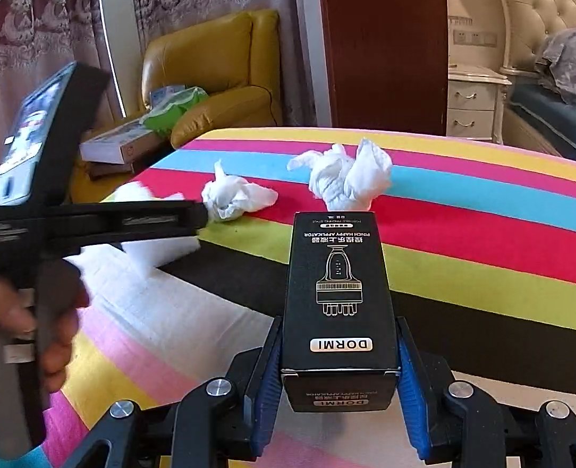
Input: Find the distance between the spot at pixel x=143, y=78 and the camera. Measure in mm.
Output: 1652
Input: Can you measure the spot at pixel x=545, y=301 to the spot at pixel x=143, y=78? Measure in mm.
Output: 2063
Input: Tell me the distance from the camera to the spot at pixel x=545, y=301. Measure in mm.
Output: 152
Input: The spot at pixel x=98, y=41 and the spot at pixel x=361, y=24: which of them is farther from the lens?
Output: spot at pixel x=98, y=41
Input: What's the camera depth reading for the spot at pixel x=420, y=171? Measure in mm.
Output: 309
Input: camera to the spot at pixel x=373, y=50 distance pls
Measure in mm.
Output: 612
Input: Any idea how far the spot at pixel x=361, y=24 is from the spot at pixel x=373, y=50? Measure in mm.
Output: 66
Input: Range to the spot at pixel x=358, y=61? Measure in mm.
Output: 637
